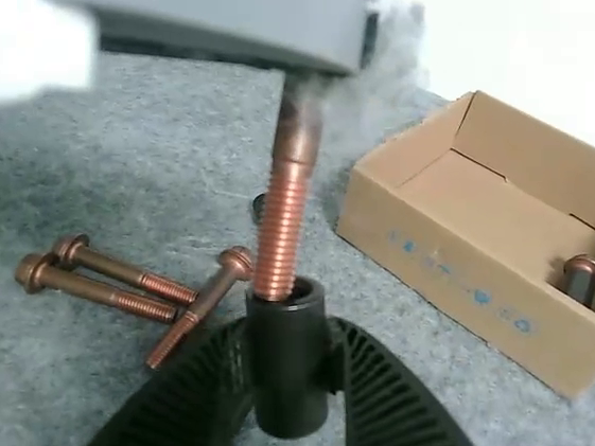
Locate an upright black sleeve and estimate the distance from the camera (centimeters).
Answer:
[287,374], 10.7 centimeters

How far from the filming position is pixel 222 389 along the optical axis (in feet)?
0.308

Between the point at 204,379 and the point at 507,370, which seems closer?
the point at 204,379

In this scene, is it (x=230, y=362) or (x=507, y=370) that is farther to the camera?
(x=507, y=370)

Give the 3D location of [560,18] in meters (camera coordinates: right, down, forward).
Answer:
(0.201, -0.156, 0.362)

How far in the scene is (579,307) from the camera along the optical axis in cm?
20.4

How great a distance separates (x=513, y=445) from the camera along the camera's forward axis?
0.657ft

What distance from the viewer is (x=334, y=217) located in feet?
0.969

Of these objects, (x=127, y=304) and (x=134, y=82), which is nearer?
(x=127, y=304)

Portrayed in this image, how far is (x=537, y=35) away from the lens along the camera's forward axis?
375mm

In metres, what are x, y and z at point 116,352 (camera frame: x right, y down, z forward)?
(-0.078, 0.056, 0.209)

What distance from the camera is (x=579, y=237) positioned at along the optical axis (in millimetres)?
317

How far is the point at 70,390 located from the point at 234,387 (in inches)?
4.96

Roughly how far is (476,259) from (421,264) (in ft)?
0.103

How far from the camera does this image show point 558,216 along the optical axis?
33.1cm

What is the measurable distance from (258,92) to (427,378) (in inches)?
10.69

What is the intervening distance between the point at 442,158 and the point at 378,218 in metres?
0.136

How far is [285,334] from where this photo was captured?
10.6 centimetres
